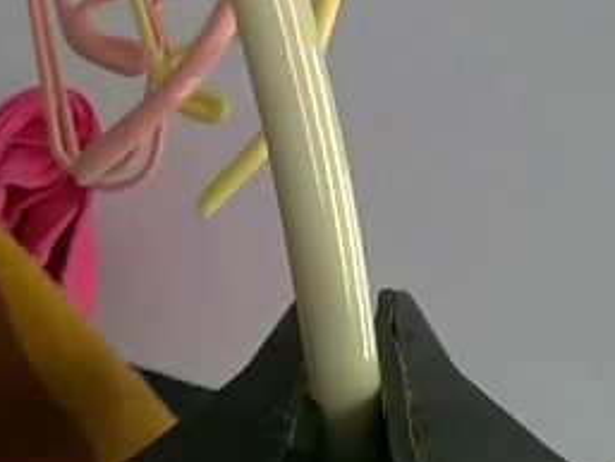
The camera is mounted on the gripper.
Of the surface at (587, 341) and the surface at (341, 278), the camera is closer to the surface at (341, 278).
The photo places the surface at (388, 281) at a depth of 952 mm.
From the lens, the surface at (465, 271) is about 945 mm away.
